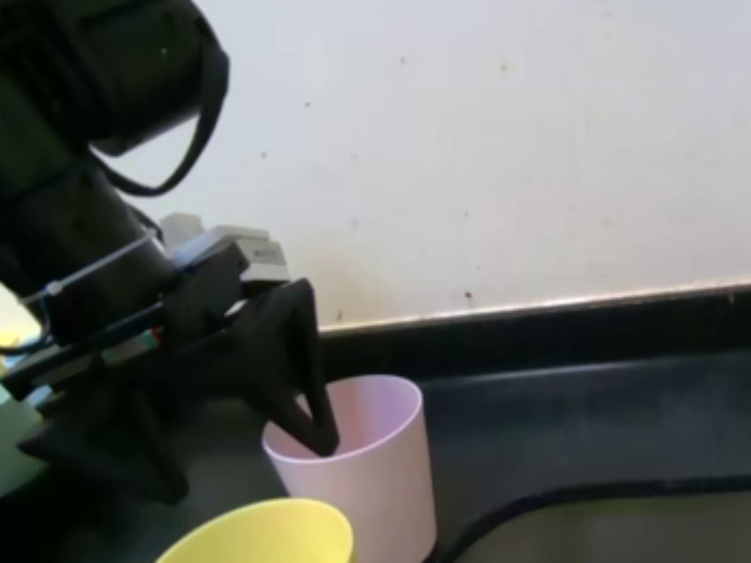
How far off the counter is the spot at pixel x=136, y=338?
It's 5.9 inches up.
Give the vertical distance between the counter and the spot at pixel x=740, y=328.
Its height is 0.7 inches.
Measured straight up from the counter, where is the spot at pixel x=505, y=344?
It's 0.9 inches up.
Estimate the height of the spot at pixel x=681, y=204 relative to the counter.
It's 4.0 inches up.
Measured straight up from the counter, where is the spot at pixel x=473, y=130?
It's 6.6 inches up.
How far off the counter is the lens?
The camera is at 9.6 inches.
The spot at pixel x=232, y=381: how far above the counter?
It's 5.0 inches up.
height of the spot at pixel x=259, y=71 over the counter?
Its height is 8.8 inches.
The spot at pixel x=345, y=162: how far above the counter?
It's 6.3 inches up.
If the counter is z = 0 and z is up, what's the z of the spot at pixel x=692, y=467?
Its height is 0.0 inches.
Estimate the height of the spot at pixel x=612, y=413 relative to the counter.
It's 0.0 inches up.
